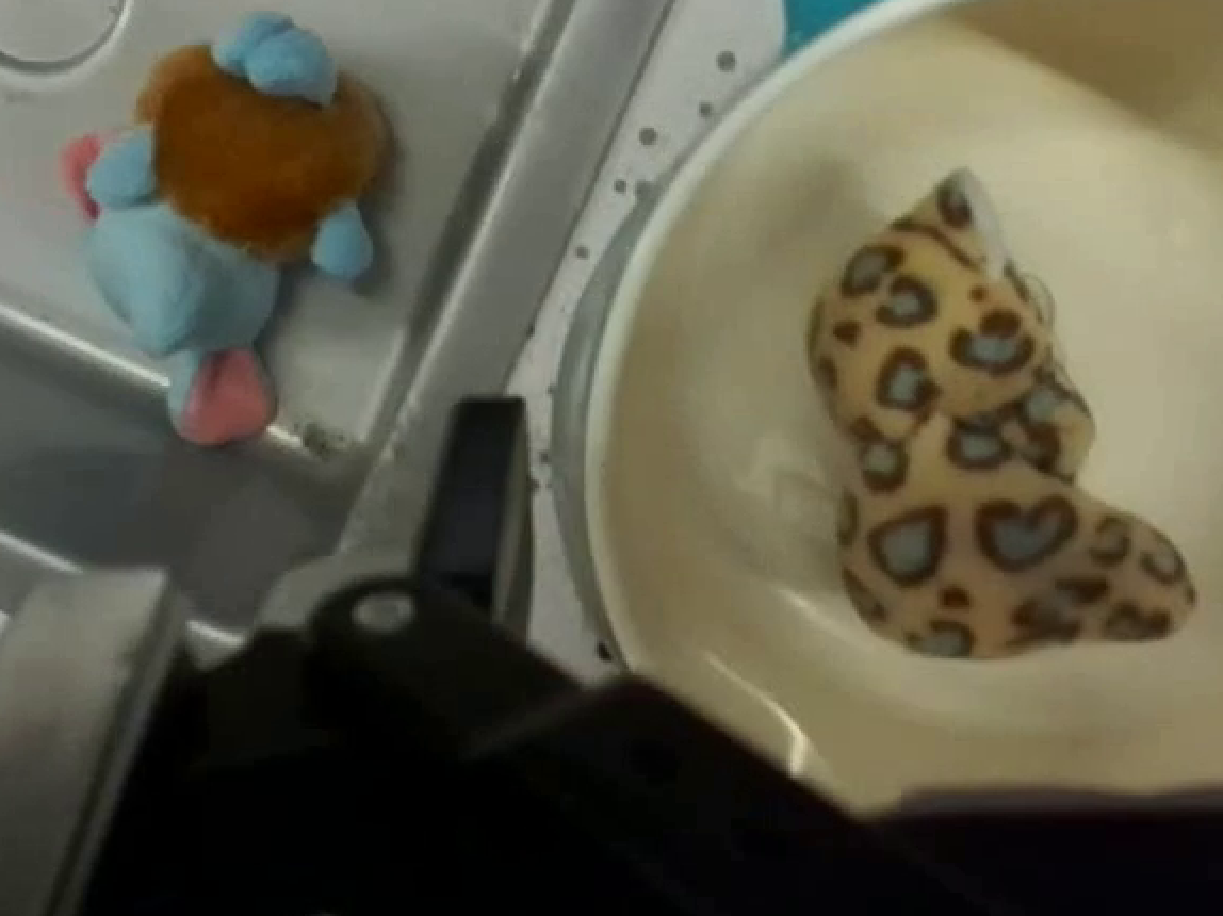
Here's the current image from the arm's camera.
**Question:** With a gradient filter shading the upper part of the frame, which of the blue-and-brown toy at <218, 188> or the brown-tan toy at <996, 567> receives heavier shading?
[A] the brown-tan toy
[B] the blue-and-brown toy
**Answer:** B

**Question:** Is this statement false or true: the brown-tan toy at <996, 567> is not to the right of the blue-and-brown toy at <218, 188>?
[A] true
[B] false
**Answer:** B

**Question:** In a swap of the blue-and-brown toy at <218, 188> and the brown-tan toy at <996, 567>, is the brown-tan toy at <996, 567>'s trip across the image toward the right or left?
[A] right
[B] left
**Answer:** B

